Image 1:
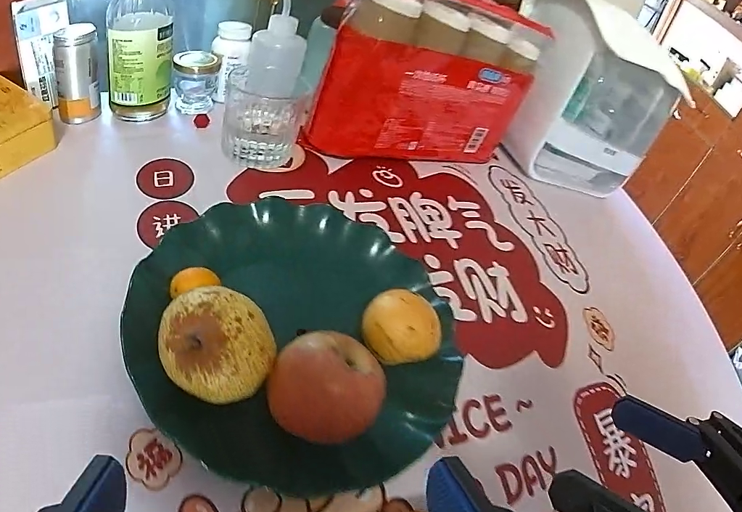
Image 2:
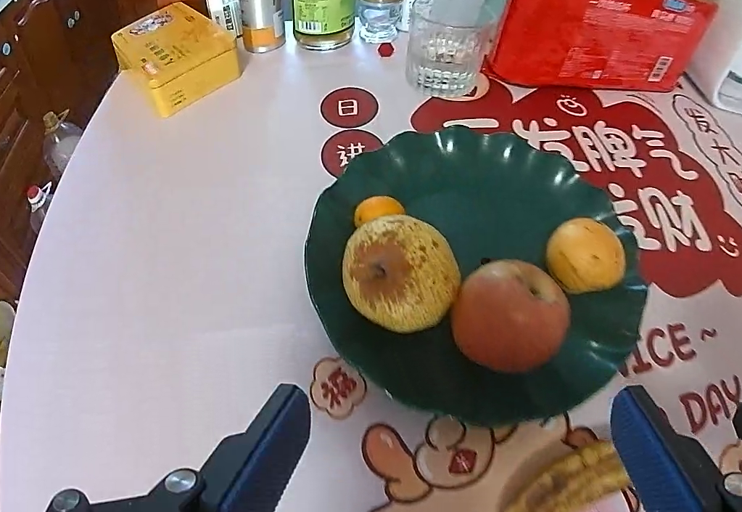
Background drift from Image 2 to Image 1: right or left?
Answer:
Left
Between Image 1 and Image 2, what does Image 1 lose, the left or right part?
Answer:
Left
